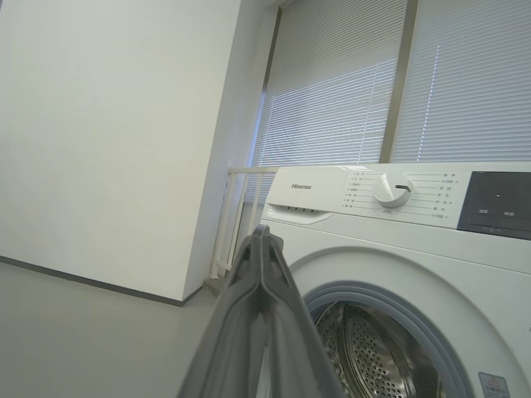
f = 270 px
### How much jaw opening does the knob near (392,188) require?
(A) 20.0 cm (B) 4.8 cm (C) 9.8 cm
(B)

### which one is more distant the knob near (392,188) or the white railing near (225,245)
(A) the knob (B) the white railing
(B)

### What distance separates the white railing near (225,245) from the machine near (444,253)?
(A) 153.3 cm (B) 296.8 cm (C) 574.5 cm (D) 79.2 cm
(A)

